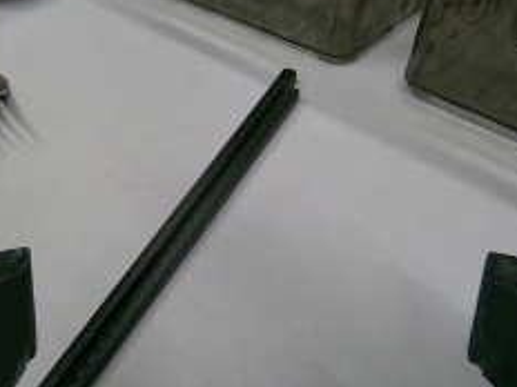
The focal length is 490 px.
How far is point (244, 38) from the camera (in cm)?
23.6
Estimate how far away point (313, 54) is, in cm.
22.3
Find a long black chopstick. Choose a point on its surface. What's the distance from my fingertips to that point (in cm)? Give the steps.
Where the fingertips would meet: pixel (240, 259), depth ≈ 11.2 cm
Long black chopstick: pixel (190, 216), depth ≈ 16.4 cm
Forward = object depth − fingertip depth = 16.4 − 11.2 = 5.2 cm
Right of the fingertips ≈ -1.3 cm
Down from the fingertips ≈ -1.1 cm
Straight-line distance = √(forward² + right² + down²) = √(5.2² + (-1.3)² + (-1.1)²) = 5.5 cm
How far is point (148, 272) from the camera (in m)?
0.151
